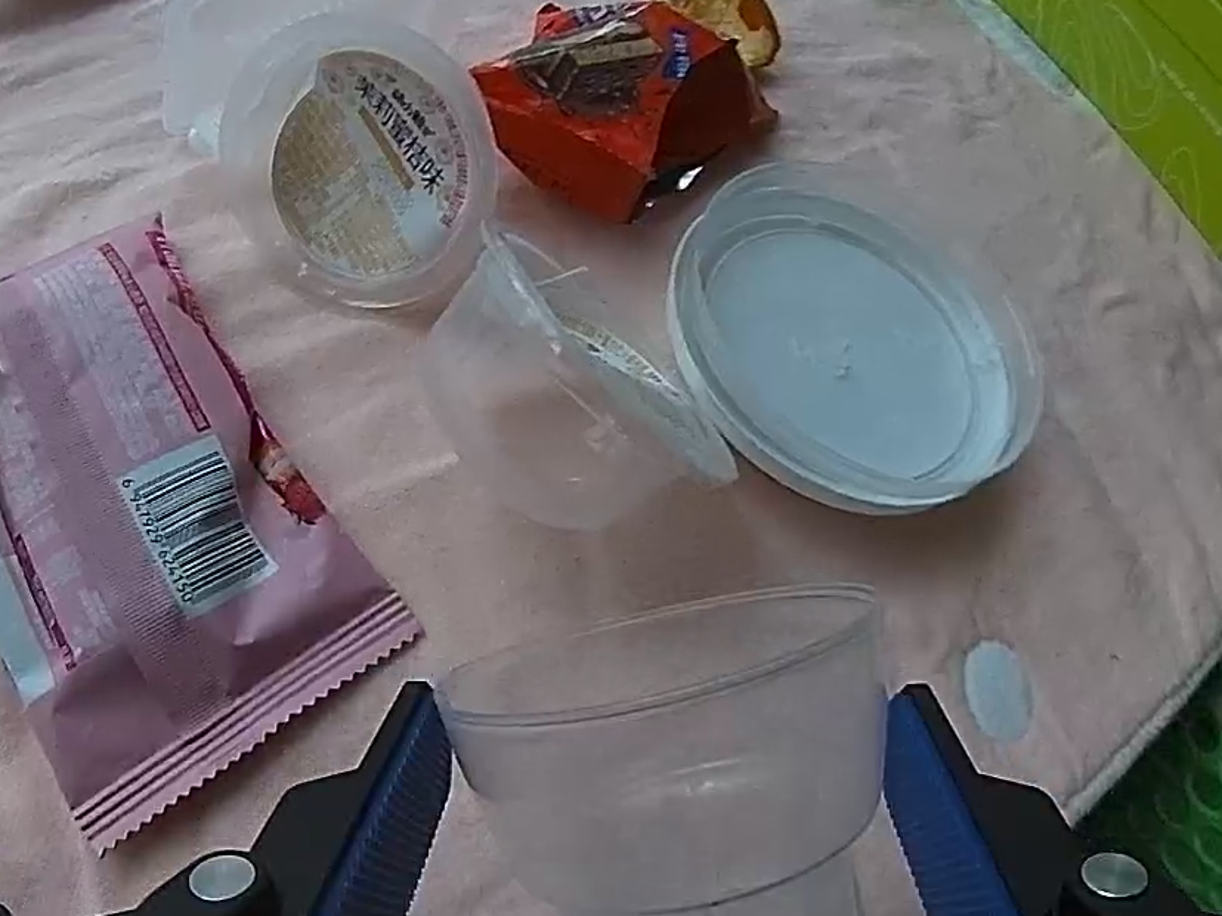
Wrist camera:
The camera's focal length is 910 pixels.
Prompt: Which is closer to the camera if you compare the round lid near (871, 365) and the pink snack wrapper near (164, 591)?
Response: The pink snack wrapper

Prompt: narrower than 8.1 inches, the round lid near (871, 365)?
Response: Yes

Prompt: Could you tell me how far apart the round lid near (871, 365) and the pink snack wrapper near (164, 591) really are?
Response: 17 centimetres

